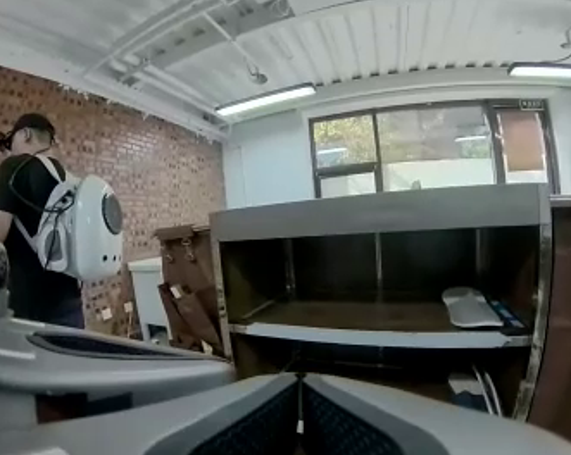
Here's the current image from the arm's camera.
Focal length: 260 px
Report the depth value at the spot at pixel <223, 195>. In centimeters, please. Maybe 403.2 cm.
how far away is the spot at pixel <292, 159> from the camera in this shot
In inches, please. It's 148.4 in away.
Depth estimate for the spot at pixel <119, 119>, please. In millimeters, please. Somewhere near 2360 mm.
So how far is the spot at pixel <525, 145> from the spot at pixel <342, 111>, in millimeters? They're about 2670 mm apart.
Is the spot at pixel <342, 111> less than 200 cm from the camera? No
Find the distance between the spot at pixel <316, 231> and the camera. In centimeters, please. Depth: 54.4 cm.
